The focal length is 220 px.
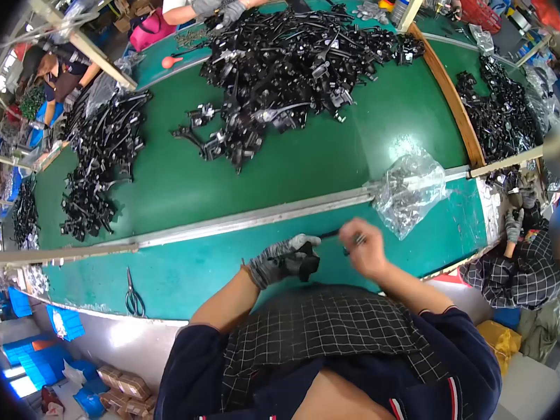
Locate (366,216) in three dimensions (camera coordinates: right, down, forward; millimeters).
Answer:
(235, 18, 553)

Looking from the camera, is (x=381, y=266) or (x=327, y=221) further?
(x=327, y=221)

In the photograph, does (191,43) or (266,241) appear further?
(191,43)

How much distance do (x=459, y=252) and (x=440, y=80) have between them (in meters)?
0.63

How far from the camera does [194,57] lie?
655 mm

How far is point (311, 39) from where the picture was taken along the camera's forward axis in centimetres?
55.7

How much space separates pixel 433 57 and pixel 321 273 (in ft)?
2.81

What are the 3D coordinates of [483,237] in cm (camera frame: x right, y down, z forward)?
(71.4, 10.6, 49.6)

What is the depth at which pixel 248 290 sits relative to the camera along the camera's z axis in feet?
1.24

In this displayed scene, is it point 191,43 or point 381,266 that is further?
point 191,43

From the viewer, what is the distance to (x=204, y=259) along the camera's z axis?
60.7 centimetres

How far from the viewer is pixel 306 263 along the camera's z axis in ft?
1.18

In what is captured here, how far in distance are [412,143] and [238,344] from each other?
2.222 feet

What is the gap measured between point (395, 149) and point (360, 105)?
6.74 inches

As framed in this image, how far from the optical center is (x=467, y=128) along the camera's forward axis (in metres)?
0.49

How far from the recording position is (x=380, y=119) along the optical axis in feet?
1.86

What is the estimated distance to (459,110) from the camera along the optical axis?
0.49m

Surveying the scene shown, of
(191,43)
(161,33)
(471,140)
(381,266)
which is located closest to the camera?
(381,266)

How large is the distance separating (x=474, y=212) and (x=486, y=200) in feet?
0.29

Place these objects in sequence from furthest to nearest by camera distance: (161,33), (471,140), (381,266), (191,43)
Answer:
(161,33), (191,43), (471,140), (381,266)

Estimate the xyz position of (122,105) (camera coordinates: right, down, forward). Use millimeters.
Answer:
(-670, -428, 646)

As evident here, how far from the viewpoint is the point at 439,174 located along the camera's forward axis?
43.5 cm

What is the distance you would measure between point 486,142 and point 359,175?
1.694ft
